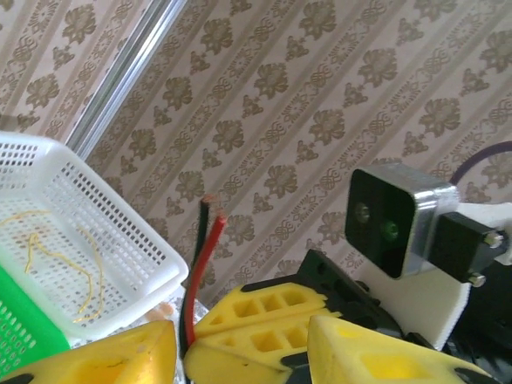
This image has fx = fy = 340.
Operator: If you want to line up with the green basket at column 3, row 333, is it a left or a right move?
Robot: left
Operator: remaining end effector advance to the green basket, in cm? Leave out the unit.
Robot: 16.7
